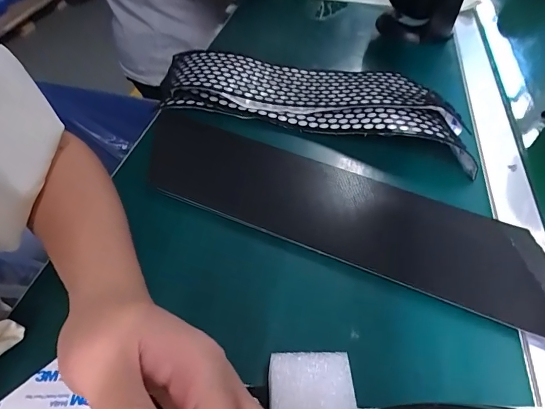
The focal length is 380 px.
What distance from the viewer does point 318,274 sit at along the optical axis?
31.0cm

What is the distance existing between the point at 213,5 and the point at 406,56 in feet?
1.193

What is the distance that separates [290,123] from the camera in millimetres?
411

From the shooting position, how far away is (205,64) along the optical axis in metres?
0.446

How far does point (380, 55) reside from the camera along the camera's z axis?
23.49 inches

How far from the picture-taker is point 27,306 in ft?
0.805

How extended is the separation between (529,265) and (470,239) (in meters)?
0.048

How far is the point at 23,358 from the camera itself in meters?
0.236

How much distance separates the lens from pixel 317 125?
40.9 centimetres

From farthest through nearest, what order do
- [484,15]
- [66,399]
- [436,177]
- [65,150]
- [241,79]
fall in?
[484,15] > [241,79] > [436,177] > [65,150] > [66,399]

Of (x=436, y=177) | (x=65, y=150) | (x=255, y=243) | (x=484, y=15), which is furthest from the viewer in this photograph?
(x=484, y=15)

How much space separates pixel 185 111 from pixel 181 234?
0.486 feet

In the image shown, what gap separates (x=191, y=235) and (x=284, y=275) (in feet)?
0.294

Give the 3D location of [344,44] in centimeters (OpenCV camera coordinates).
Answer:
(10.5, -23.4, 55.8)

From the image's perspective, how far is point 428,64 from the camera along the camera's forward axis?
0.568m

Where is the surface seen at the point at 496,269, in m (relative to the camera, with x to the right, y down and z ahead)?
(0.194, 0.056, 0.330)

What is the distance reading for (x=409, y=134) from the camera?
1.240 feet

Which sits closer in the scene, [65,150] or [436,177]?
[65,150]

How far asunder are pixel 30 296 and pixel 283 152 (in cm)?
24.1

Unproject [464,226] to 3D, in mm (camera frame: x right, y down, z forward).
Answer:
(167, 19, 330)

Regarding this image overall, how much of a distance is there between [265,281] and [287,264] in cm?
3.1

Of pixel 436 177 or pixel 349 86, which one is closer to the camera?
pixel 436 177

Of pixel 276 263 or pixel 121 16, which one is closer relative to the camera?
pixel 276 263
